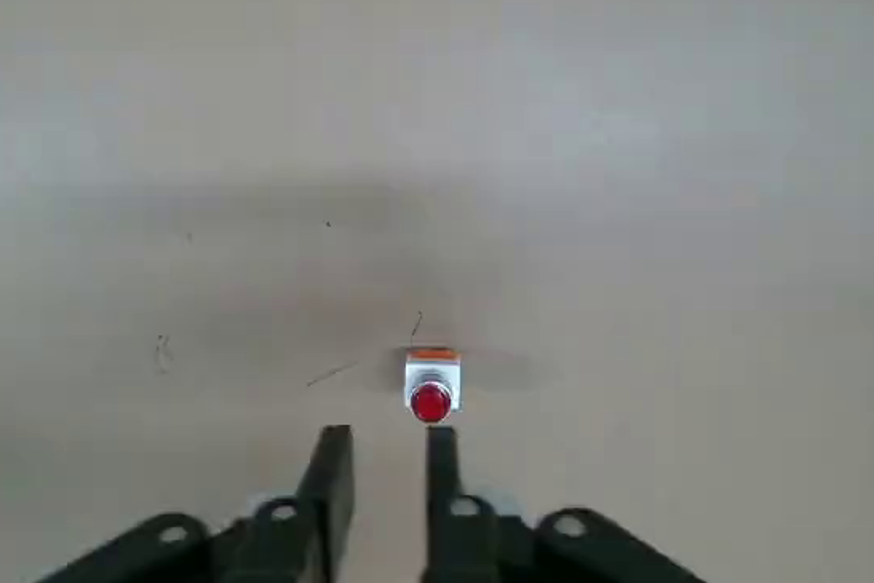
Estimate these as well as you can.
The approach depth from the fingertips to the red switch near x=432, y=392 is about 22.2 centimetres.
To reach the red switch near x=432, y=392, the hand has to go right.
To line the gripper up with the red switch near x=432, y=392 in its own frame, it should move 1.1 centimetres right and 6.8 centimetres down.
